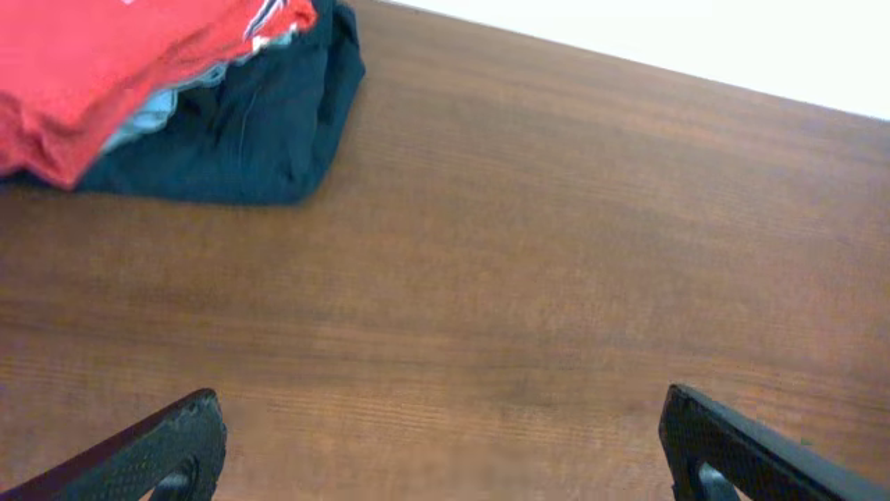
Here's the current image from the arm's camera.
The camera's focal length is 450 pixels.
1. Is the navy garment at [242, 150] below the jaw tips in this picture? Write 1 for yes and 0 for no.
0.
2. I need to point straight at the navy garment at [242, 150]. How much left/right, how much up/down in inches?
4.6 inches to the left and 0.4 inches up.
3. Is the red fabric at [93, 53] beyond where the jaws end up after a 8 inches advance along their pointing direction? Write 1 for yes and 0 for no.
0
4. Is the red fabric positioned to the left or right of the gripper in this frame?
Looks like left.
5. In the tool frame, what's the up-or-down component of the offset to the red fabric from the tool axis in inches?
Moving 2.5 inches up aligns it.
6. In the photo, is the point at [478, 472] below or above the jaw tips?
In the photo, the point at [478, 472] is below the jaw tips.
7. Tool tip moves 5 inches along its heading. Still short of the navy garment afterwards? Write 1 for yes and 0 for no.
1
